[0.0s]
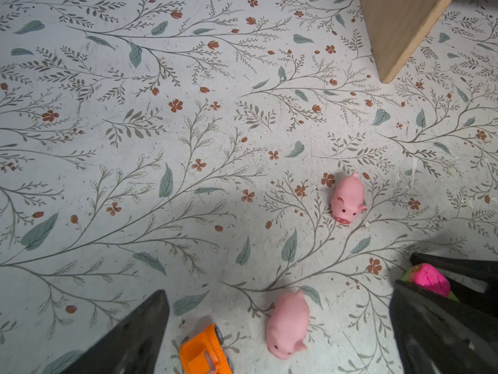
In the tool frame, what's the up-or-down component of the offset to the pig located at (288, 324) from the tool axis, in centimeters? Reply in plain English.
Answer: I'd say 9.2 cm down.
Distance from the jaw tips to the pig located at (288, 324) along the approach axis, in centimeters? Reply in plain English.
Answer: Around 4.8 cm to go.
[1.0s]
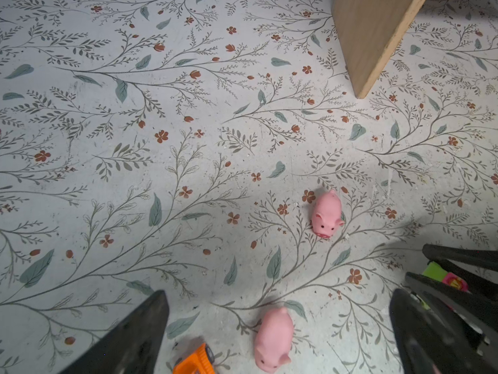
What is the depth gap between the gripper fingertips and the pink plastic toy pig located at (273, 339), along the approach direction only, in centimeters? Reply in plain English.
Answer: That'd be 5.1 cm.
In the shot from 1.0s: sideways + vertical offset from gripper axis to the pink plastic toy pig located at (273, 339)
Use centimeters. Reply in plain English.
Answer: Slide 0.3 cm to the left and 11.7 cm down.
